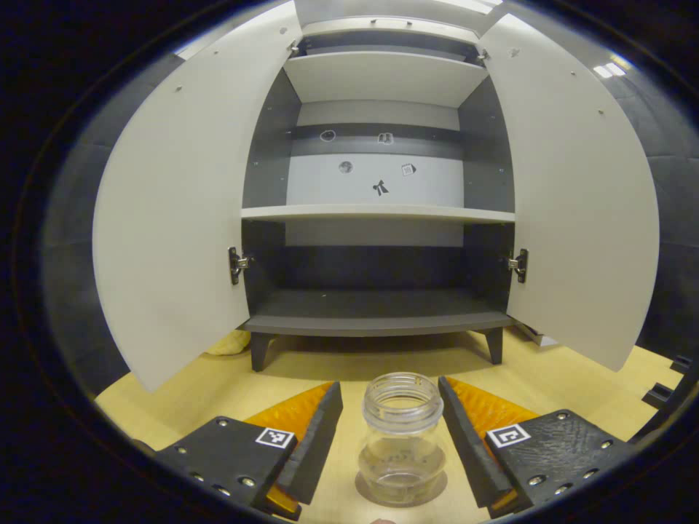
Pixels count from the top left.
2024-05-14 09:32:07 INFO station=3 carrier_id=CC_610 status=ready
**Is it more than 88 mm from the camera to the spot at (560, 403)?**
Yes

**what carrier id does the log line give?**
CC_610

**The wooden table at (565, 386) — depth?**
248 mm

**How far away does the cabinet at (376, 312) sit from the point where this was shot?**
431 mm

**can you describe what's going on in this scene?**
a two-jawed gripper is positioned around a clear, open jar on a light wood-coloured surface. behind it stands a small grey and white cabinet on short legs with its doors wide open, and a few small dark designs show on its back panel.

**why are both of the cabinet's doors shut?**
they aren't, both doors are open

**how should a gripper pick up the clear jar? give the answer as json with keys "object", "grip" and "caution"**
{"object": "clear jar", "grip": "close the jaws evenly on both sides of the body and keep it upright", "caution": "use gentle force since it may crack or slip, and the top is open"}

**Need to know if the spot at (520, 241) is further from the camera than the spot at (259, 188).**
No

